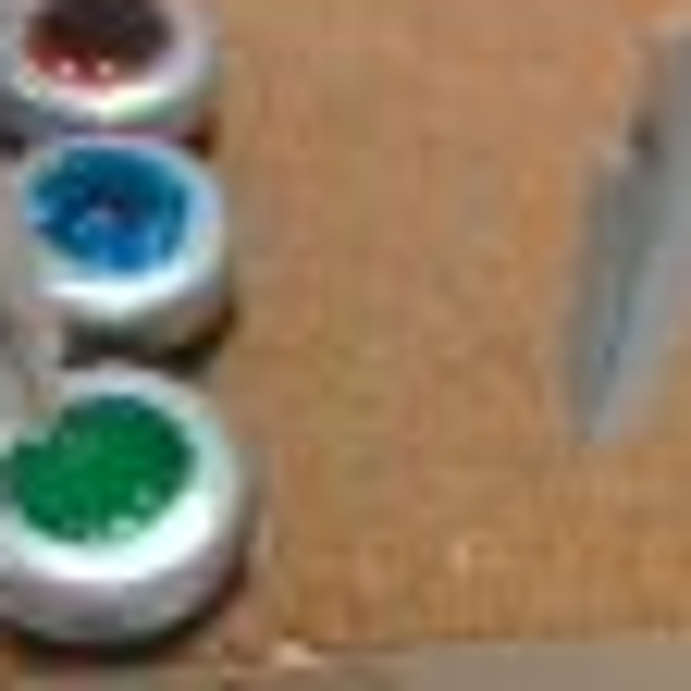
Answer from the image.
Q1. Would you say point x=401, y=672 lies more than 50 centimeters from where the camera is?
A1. No.

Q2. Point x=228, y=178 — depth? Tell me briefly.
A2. 40.0 centimeters, roughly.

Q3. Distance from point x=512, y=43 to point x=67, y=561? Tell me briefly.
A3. Best guess: 25.0 centimeters.

